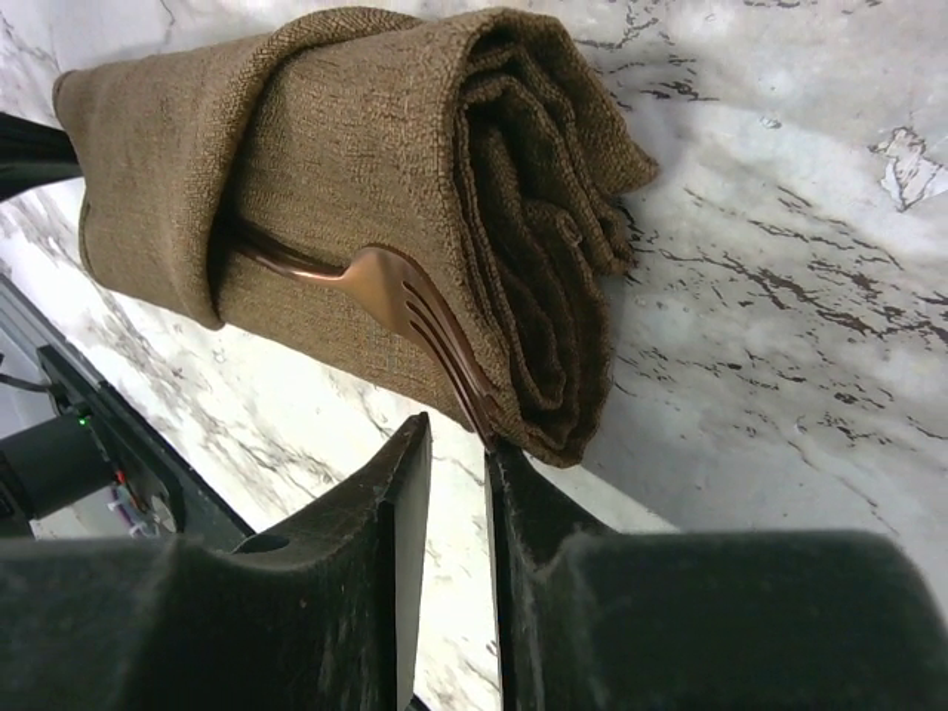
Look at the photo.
- The brown napkin at pixel (x=459, y=141): how far in front of the fingers, along the direction the hand points? A rough figure will do.
- 1 cm more.
